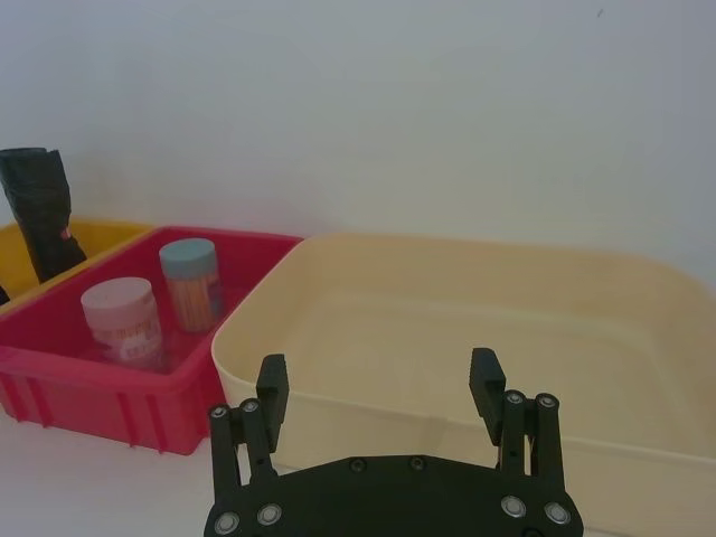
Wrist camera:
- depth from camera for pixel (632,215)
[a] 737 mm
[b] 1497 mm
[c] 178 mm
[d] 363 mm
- [d]
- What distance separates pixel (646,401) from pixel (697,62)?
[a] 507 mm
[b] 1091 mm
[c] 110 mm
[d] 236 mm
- [d]
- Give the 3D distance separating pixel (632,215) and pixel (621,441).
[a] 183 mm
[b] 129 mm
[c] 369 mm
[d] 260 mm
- [a]
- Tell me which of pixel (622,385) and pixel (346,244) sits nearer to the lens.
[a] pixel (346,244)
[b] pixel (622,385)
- [b]
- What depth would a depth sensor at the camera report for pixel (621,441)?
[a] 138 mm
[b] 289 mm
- [b]
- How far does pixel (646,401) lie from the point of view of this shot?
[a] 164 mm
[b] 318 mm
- [b]
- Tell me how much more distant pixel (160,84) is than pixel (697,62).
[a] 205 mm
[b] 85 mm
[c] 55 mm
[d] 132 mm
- [d]
